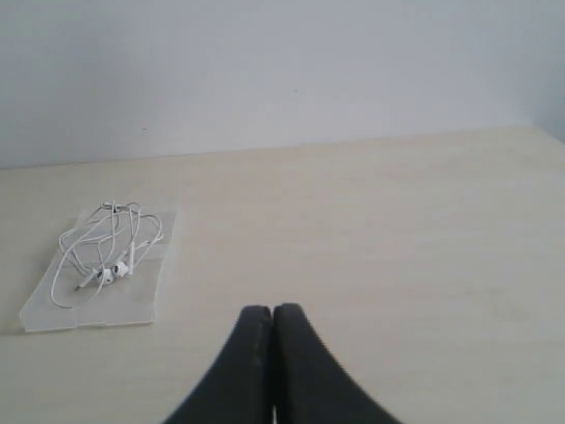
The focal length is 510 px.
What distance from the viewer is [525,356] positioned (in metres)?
0.372

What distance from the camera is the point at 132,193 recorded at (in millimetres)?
620

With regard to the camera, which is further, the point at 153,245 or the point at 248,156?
the point at 248,156

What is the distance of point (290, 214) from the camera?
1.835ft

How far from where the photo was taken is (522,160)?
2.133 feet

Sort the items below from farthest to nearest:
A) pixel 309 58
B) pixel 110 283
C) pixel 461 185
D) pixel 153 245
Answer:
pixel 309 58 → pixel 461 185 → pixel 153 245 → pixel 110 283

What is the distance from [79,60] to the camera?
2.067 feet

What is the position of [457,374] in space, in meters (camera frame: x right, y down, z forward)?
(0.119, 0.111, 0.361)

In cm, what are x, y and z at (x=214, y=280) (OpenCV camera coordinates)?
(-6.1, 6.2, 46.3)

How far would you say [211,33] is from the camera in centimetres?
62.8

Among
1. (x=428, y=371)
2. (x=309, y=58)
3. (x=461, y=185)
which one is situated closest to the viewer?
(x=428, y=371)

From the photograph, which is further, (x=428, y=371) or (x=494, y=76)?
(x=494, y=76)

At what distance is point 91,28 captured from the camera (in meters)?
0.610

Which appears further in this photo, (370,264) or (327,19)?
(327,19)

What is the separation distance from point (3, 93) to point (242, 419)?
0.693m

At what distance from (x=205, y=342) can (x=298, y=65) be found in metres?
0.401

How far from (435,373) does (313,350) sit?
29.9cm

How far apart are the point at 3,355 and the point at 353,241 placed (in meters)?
0.317

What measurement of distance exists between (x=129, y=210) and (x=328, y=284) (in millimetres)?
242

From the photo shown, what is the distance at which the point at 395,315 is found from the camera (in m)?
0.415

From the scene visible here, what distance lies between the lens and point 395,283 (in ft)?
1.475

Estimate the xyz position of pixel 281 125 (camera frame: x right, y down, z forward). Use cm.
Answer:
(-0.1, -12.0, 70.7)

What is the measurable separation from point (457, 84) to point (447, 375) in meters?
0.459
